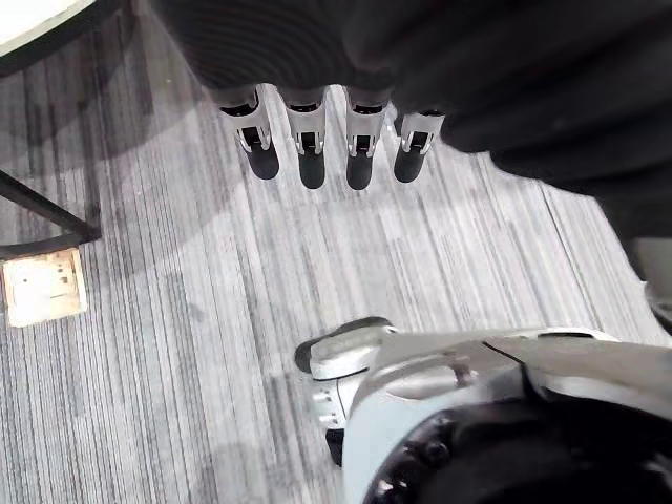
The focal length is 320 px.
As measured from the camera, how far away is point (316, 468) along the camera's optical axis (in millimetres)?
538

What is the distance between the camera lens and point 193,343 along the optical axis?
0.558m

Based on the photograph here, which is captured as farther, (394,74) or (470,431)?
(470,431)

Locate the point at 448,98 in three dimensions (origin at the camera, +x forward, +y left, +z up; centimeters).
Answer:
(6.1, -2.0, 3.2)

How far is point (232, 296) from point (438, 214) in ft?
1.428

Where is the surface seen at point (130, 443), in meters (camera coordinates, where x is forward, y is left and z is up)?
(0.528, 0.355, -0.303)

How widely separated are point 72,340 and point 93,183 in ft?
0.950

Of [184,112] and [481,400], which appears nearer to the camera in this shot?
[481,400]

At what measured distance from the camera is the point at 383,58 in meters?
0.062

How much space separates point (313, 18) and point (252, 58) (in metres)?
0.022

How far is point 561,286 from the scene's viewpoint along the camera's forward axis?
2.139ft

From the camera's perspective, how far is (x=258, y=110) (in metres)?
0.128

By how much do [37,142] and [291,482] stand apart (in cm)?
79.1

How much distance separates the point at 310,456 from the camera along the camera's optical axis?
1.776 feet

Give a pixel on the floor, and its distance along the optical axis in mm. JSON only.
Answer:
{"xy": [159, 315], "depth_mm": 558}

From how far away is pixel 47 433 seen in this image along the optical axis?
51.7 centimetres

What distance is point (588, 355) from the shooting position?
86 millimetres

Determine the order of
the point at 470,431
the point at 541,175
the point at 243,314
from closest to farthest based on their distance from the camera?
the point at 541,175, the point at 470,431, the point at 243,314
